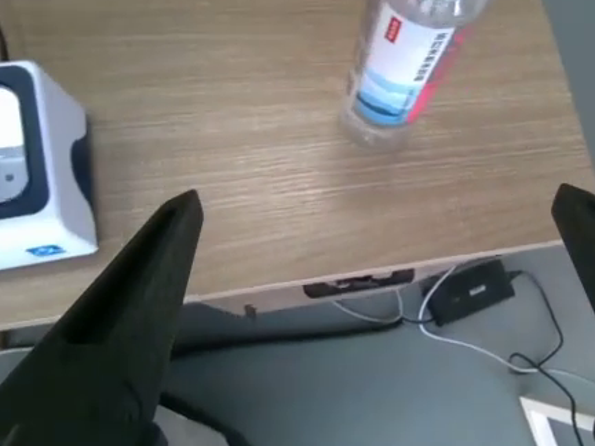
depth to point x=75, y=264: 0.321 meters
camera depth of point x=488, y=289: 1.023 meters
shallower of point x=588, y=25 and point x=43, y=266: point x=43, y=266
est. distance point x=551, y=298 to point x=488, y=289: 0.197 meters
point x=551, y=298 camera distance: 1.071 meters
direct distance point x=588, y=25–point x=43, y=266: 1.568 meters
